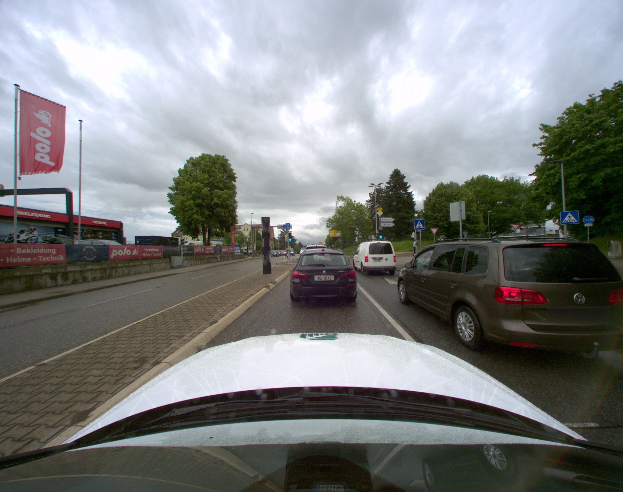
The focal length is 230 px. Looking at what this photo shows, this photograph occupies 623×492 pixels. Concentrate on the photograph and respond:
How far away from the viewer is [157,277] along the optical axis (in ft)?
49.4

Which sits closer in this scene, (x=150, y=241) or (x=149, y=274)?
(x=149, y=274)

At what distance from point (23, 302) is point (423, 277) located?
12.9 meters

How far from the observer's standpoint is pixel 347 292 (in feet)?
18.5

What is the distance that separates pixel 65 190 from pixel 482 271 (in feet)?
133

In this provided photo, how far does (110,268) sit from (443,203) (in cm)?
5458

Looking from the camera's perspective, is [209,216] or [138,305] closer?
[138,305]

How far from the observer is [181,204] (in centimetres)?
3402

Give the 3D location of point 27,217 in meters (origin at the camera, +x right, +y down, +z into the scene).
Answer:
(-29.02, -2.72, 23.47)

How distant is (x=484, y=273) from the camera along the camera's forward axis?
3231mm

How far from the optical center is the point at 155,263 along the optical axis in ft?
59.7

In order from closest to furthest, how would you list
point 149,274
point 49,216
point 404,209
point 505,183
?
point 149,274 → point 49,216 → point 404,209 → point 505,183

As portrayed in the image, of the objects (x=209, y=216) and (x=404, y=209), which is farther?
(x=404, y=209)

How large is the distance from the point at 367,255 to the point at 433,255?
7397 millimetres

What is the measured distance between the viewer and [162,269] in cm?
1889

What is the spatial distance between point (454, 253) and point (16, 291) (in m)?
15.9

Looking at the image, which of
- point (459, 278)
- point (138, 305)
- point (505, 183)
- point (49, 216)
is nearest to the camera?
point (459, 278)

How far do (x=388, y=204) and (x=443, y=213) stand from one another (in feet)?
43.7

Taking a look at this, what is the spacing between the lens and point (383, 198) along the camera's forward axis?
61378mm

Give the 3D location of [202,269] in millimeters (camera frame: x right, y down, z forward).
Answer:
(-10262, 2186, 20989)

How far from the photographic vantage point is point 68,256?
1186 cm

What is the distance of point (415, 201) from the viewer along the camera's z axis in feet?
195

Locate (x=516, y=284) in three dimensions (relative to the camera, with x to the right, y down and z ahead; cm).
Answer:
(247, 49, 286)
